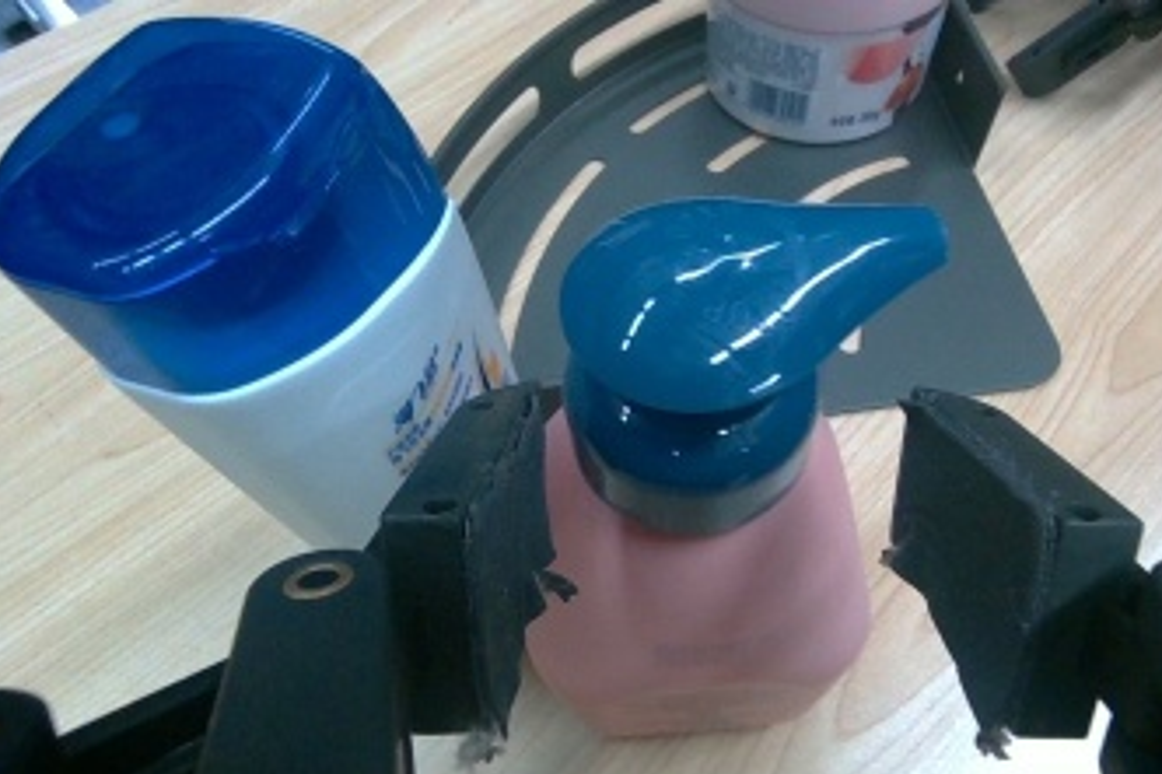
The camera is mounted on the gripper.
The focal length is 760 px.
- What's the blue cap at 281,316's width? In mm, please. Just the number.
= 43
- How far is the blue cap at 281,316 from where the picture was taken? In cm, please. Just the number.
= 8.7
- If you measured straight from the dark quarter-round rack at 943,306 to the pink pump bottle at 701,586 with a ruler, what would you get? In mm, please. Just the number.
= 189
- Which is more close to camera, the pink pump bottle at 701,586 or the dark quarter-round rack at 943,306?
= pink pump bottle
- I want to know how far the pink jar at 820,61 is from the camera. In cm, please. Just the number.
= 27.6
